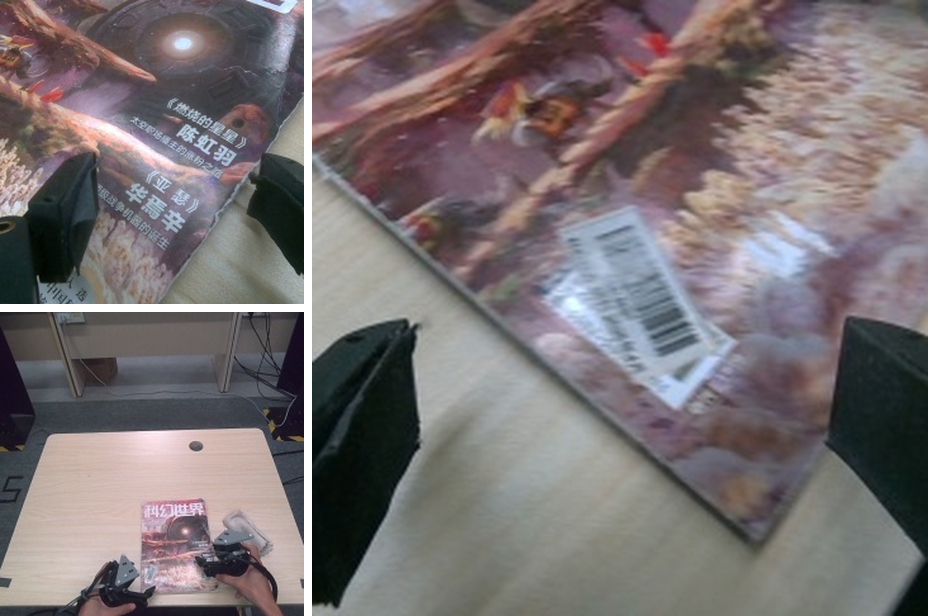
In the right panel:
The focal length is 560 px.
> Could you tell me the width of the barcode sticker at 641,309?
(a) 0.042 m (b) 0.019 m
b
